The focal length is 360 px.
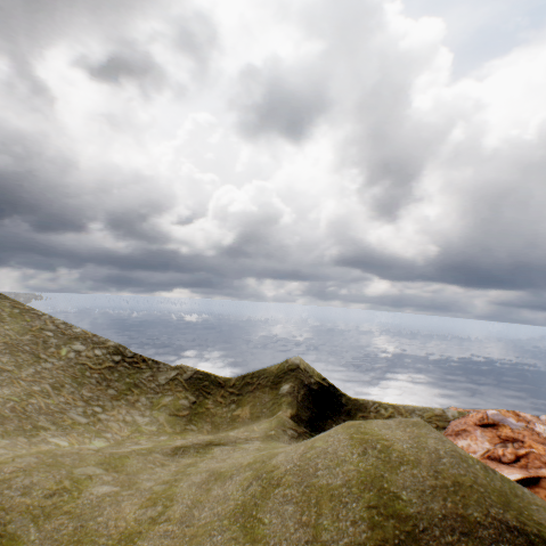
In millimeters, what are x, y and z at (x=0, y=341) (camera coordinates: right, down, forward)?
(-20332, 5235, 25091)

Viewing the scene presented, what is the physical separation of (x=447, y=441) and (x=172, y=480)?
8879 millimetres

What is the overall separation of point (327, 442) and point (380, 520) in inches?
126

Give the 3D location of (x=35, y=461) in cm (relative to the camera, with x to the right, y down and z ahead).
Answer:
(-848, 677, 1195)

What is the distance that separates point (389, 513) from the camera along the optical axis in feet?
25.8

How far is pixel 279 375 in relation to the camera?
30378 millimetres

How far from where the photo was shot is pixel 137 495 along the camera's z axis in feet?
37.0

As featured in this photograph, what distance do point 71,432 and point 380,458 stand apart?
17.9m

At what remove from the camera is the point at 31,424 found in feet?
58.5

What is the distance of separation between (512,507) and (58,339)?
3195 centimetres

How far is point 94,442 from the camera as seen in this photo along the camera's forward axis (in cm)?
1962

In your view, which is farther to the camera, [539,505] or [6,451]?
[6,451]

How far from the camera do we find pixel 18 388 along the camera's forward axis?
2110 cm

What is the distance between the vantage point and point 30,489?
10239 millimetres

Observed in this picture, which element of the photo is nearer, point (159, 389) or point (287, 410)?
point (287, 410)

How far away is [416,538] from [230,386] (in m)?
24.9

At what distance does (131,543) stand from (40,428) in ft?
42.1

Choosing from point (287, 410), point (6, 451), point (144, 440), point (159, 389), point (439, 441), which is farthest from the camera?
point (159, 389)

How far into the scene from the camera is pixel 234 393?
29990mm

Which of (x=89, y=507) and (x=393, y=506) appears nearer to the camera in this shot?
(x=393, y=506)

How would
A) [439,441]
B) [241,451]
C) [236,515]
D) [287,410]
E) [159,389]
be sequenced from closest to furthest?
1. [236,515]
2. [439,441]
3. [241,451]
4. [287,410]
5. [159,389]

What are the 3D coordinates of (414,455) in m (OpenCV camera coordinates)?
(3.56, 4.76, 9.54)

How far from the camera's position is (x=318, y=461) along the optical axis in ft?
32.6
